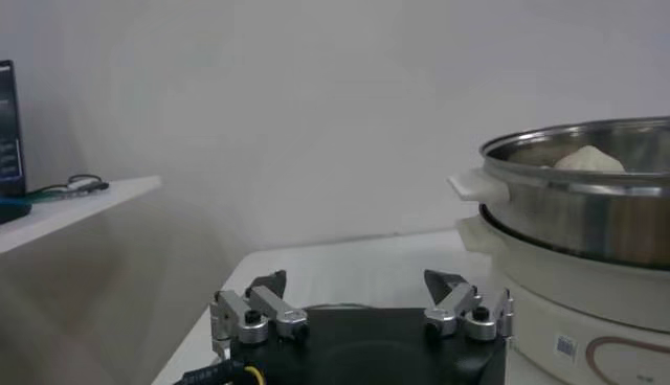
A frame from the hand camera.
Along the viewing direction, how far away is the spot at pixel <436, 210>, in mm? Roughly 724 mm.
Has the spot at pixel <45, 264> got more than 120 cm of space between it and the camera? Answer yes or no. No.
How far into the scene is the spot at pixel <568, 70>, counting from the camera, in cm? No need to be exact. Roughly 64 cm.
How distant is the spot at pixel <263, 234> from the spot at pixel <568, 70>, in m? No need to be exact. Roughly 0.69 m.
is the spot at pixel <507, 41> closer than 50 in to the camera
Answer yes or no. Yes.
